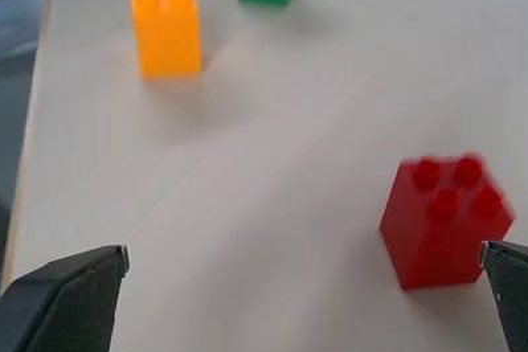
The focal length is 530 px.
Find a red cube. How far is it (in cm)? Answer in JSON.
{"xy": [443, 221], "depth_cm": 16.8}
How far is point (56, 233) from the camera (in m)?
0.197
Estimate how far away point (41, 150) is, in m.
0.228
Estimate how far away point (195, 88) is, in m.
0.265
